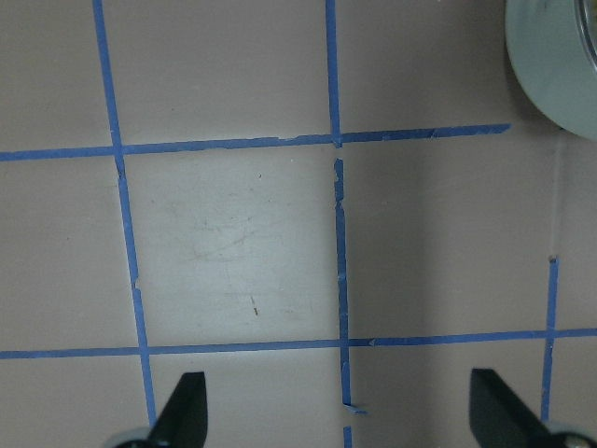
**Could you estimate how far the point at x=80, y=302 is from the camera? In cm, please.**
From where the picture was taken, the point at x=80, y=302 is about 50.3 centimeters away.

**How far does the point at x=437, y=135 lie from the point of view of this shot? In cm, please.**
From the lens, the point at x=437, y=135 is about 45.8 centimeters away.

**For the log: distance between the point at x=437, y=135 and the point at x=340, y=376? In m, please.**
The straight-line distance between the point at x=437, y=135 and the point at x=340, y=376 is 0.299 meters.

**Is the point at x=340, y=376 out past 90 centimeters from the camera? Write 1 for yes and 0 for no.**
0

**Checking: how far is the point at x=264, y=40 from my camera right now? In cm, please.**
Seen from the camera, the point at x=264, y=40 lies at a depth of 44.2 centimeters.

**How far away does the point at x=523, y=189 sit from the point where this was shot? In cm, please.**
The point at x=523, y=189 is at a depth of 46.8 centimeters.

